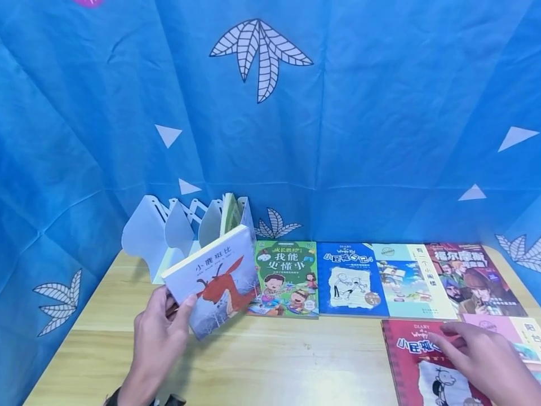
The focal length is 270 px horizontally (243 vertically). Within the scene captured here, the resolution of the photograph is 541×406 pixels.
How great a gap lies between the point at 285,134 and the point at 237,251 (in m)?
0.25

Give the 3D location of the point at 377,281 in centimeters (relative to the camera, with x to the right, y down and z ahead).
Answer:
(24.8, 20.1, 61.0)

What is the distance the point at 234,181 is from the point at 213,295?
0.27 metres

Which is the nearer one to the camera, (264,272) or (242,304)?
(242,304)

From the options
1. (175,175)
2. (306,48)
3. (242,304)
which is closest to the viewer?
(306,48)

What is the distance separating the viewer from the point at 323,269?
0.65 metres

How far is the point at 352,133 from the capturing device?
0.47 m

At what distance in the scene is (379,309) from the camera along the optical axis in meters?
0.56

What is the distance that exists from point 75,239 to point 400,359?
721 mm

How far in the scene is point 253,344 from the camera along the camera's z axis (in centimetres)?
52.9

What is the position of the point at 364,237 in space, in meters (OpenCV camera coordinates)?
(0.245, 0.099, 0.687)

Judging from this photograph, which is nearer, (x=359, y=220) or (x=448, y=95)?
(x=448, y=95)

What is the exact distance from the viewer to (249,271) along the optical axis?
0.49 metres

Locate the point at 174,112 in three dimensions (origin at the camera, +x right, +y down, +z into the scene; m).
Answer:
(-0.174, -0.183, 0.489)

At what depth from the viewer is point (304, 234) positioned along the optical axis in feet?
2.31

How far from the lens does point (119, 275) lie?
0.68 meters

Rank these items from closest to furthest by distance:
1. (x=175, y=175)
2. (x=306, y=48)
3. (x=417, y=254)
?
(x=306, y=48), (x=175, y=175), (x=417, y=254)

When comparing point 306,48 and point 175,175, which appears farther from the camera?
point 175,175

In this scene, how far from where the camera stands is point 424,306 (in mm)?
556

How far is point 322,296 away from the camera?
58.9 centimetres

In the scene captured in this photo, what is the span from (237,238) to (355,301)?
33.3 centimetres

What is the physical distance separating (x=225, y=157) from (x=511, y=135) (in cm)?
50.4

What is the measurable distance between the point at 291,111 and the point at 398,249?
476 mm
